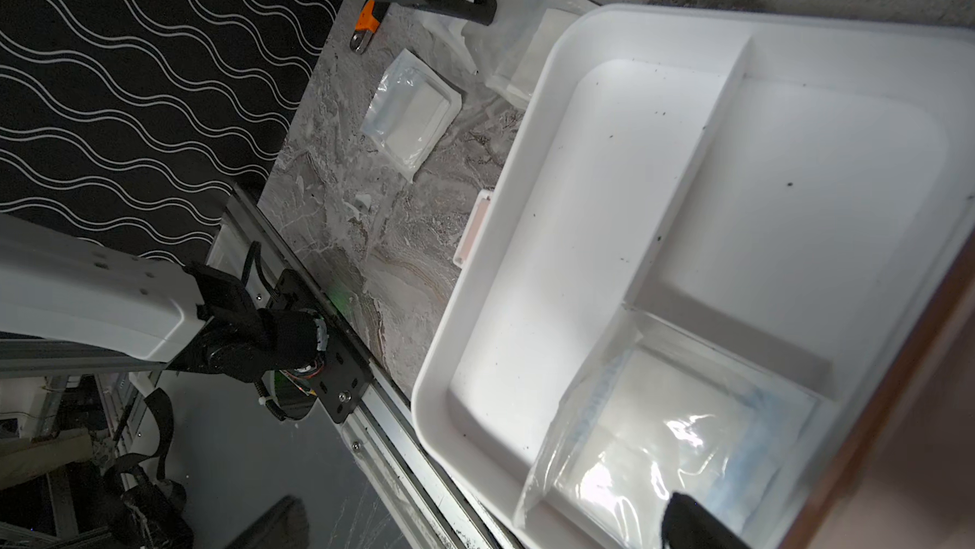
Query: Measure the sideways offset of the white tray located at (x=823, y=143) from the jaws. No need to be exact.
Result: 127 mm to the right
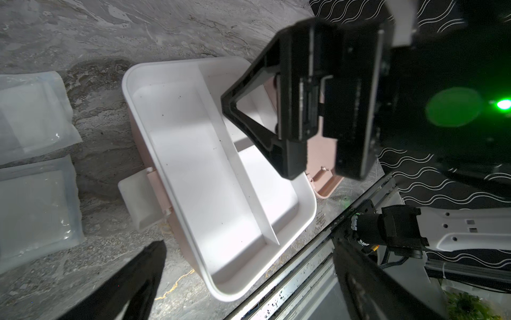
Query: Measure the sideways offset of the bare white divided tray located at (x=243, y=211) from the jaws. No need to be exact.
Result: 9 mm to the left
